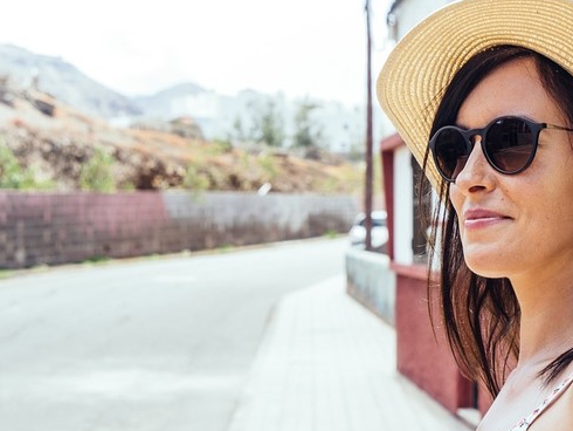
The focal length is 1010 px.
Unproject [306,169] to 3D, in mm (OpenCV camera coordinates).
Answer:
(1380, -3102, 67601)

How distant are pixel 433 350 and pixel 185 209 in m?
30.8

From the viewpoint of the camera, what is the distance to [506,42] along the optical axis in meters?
1.54

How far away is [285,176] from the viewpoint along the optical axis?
63.5 metres

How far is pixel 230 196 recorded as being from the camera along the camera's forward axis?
42.2 meters

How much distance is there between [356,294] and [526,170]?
55.7ft

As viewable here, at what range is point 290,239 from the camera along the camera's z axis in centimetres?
4820

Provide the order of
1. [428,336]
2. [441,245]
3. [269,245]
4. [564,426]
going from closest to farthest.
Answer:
[564,426], [441,245], [428,336], [269,245]

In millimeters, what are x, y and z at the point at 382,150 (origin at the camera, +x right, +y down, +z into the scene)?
(971, -653, 10095)

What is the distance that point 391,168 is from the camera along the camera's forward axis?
10.1 metres

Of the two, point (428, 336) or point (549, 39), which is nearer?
point (549, 39)

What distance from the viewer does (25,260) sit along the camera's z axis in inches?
1134

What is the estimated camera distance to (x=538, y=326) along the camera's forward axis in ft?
4.88

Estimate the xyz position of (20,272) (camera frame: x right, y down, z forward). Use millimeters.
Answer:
(-7079, 1508, 27285)

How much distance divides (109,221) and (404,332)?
25151 millimetres

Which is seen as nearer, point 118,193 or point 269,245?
point 118,193

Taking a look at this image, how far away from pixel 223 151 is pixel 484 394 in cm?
5578

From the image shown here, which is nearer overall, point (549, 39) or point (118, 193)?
point (549, 39)

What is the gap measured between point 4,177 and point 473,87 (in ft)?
111

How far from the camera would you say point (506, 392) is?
154 centimetres

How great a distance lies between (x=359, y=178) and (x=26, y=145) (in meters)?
31.9

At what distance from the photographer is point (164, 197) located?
3730cm

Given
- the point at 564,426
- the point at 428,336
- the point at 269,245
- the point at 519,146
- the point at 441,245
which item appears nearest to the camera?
the point at 564,426
